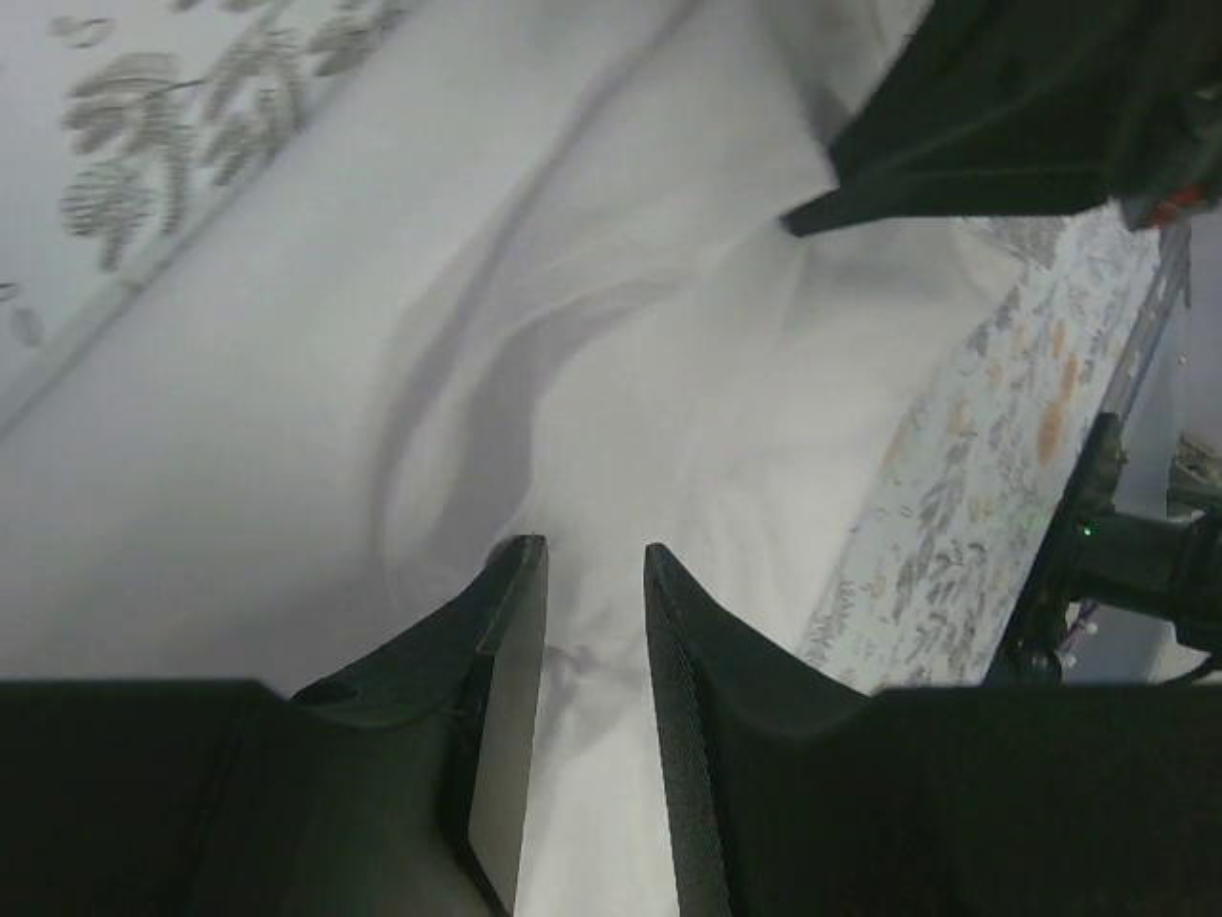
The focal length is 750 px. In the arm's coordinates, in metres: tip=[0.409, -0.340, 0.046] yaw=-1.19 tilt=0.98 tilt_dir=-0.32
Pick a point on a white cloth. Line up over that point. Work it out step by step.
White cloth: at (464, 352)
Going straight down, the gripper lands at: (504, 528)
Gap right in the picture ≈ -0.010 m
Gap up in the picture ≈ 0.040 m
Picture right, in the arm's axes = (cos(yaw), sin(yaw)) = (cos(-1.19), sin(-1.19)) = (0.372, -0.928)
Picture up, in the arm's axes = (-sin(yaw), cos(yaw)) = (0.928, 0.372)
Move = gap right · picture right + gap up · picture up = -0.010 · (0.372, -0.928) + 0.040 · (0.928, 0.372) = (0.033, 0.024) m
Goal = tip + move = (0.409, -0.340) + (0.033, 0.024) = (0.442, -0.316) m
Distance to move = √(0.033² + 0.024²) = 0.041 m
Lined up already (within 0.02 m)? 0.041 ≥ 0.02, so no
